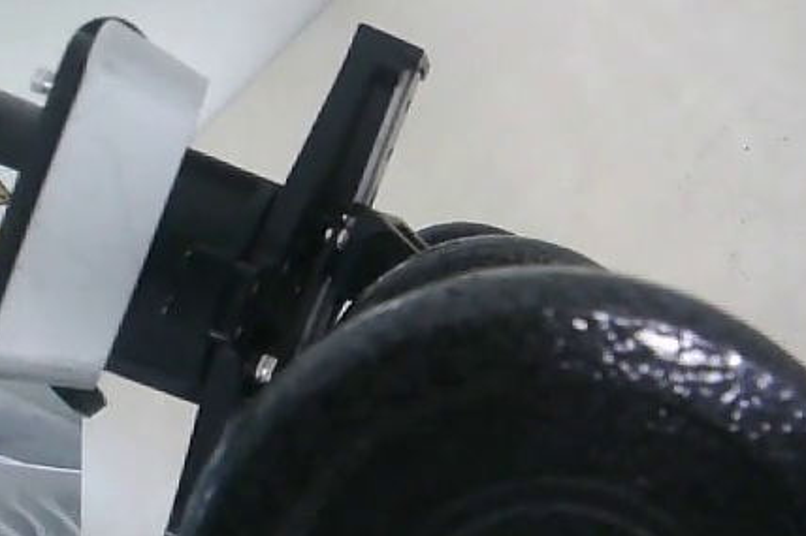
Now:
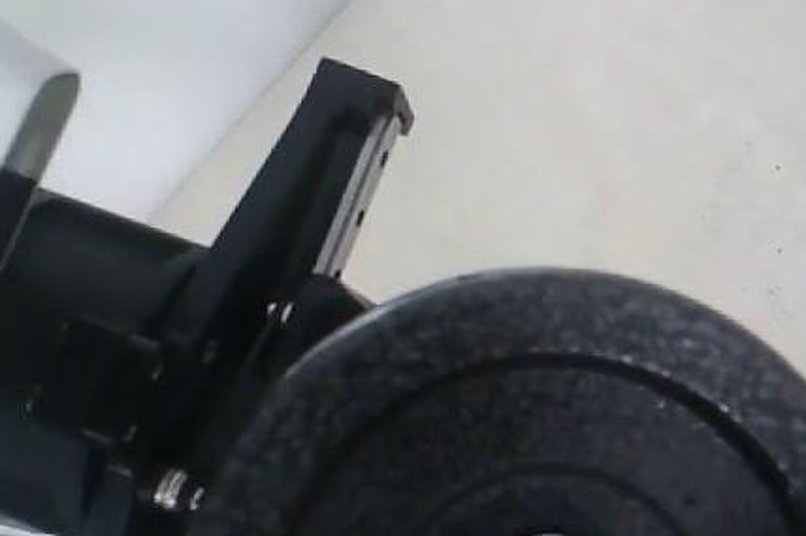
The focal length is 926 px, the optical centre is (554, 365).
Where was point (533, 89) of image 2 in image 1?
[533, 63]
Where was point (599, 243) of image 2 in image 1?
[585, 206]
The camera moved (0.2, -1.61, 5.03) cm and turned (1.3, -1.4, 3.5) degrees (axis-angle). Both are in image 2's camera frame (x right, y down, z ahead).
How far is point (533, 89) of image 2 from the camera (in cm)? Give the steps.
Match in image 1: (533, 63)
Lens distortion: small
Corrected for the turn = (533, 63) rotated by (-1.3, 1.4, -3.5) degrees = (538, 87)
Shift in x = 538 - 533 = 5 px, too small to triangulate
Estimated depth ≈ 55.9 cm
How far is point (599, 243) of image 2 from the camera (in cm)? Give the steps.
Match in image 1: (585, 206)
Lens distortion: small
Corrected for the turn = (585, 206) rotated by (-1.3, 1.4, -3.5) degrees = (598, 225)
Shift in y = 225 - 243 = -18 px
Pixels from centre = 225 - 365 = -140 px
Depth = (focal length × move down - pixels from centre × move ahead) / shift = (926 × (-1.61) - (-140) × 5.03) / (-18) = (-1490.86 - (-704.2)) / (-18) = -786.66 / (-18) = 43.7 cm
